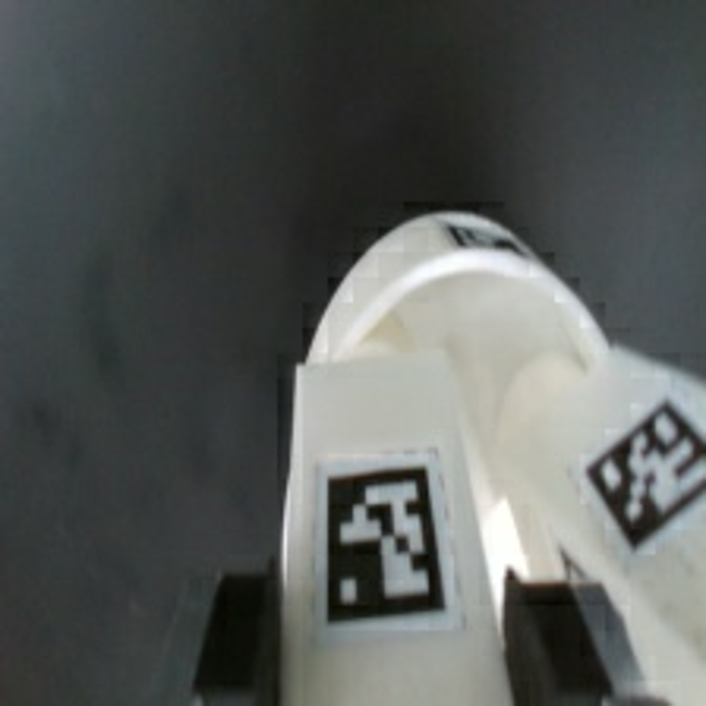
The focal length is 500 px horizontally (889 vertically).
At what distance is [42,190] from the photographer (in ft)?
0.49

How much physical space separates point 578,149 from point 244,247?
0.346 ft

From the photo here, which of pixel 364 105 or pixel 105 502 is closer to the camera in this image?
pixel 364 105

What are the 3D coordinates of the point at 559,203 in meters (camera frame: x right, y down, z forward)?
(0.064, -0.026, 0.158)

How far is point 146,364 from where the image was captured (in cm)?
16.2

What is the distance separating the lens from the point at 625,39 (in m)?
0.15

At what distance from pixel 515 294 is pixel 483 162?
2.6cm

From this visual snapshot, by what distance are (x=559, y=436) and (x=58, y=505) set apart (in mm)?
160

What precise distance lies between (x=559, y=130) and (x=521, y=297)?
1.30 inches

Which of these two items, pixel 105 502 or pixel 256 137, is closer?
pixel 256 137

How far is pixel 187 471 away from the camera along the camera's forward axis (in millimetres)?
170

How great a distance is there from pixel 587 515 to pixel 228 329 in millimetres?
108

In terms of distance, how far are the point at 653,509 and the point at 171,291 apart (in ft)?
0.44

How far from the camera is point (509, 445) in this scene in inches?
5.61

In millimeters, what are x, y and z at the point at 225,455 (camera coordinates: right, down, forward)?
(-45, 21, 169)

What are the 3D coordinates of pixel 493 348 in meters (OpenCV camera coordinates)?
(0.042, 0.000, 0.153)

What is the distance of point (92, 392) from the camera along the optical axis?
163 millimetres

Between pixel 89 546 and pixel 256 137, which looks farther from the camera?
pixel 89 546

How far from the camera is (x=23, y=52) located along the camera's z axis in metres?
0.14

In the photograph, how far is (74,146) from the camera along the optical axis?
14.8cm

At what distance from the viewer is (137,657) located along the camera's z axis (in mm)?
183
